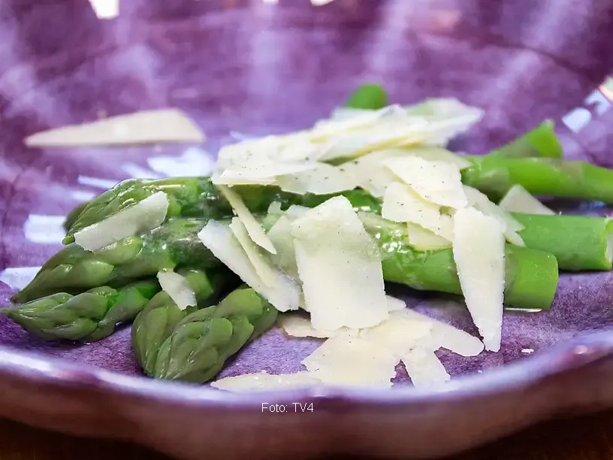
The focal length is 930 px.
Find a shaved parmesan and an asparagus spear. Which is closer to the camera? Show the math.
Shaved parmesan: at (123, 130), depth: about 29.0 cm
Asparagus spear: at (121, 260), depth: about 20.9 cm
Compare the depths: 20.9 < 29.0
Closer: asparagus spear
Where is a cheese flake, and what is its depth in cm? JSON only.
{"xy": [481, 270], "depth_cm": 20.6}
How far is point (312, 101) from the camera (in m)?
0.31
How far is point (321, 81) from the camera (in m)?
0.31
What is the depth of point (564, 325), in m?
0.21
